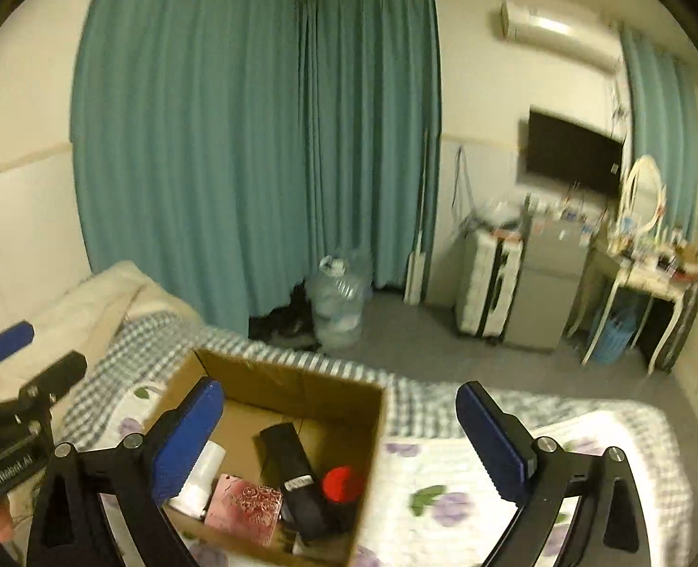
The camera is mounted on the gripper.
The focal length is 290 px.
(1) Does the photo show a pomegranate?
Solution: no
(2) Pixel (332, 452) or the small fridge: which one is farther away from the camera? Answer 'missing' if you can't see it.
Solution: the small fridge
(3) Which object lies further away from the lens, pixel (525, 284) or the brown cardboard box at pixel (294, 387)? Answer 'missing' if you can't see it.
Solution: pixel (525, 284)
